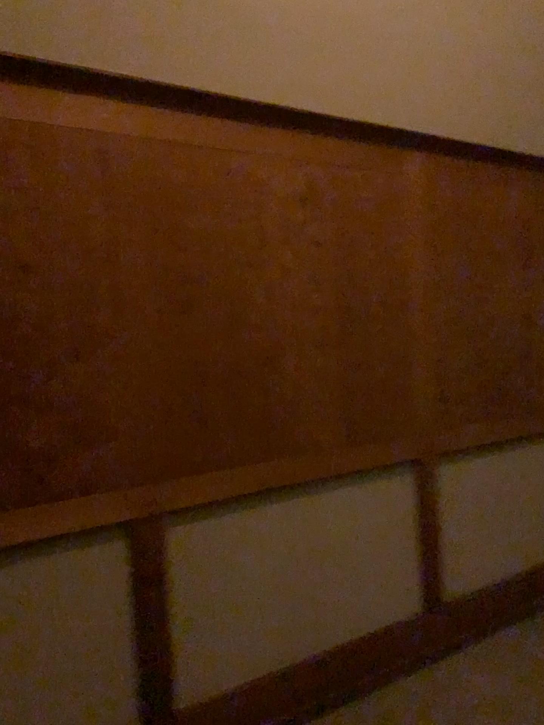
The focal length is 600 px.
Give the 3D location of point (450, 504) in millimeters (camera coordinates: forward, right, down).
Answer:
(2850, 850, 707)

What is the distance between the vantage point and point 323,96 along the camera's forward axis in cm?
243

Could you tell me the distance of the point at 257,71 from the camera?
225 cm

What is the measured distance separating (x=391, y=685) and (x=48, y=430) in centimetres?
170

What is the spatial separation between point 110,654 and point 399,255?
1.89m

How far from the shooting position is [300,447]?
7.57 feet

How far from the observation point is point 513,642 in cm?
270

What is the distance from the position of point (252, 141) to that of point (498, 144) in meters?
1.53

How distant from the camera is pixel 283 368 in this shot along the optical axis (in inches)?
89.2

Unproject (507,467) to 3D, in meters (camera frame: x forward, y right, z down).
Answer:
(3.09, 1.21, 0.58)

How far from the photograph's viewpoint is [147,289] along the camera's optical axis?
196cm

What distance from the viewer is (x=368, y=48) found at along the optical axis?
258 cm

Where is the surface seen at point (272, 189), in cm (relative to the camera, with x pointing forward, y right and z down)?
(225, 0, -61)

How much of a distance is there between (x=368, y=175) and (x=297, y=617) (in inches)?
70.8

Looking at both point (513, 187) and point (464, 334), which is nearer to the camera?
point (464, 334)

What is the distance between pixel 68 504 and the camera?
1.80 meters

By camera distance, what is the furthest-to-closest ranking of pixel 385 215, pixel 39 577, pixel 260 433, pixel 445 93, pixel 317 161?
pixel 445 93 > pixel 385 215 > pixel 317 161 > pixel 260 433 > pixel 39 577

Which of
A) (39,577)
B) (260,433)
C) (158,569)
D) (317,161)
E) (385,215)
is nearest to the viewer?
(39,577)

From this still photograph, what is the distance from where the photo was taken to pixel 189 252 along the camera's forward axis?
6.73 feet

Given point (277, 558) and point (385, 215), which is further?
point (385, 215)

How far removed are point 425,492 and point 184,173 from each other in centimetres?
173

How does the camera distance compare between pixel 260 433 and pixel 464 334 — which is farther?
pixel 464 334

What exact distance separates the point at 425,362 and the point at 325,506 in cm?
80
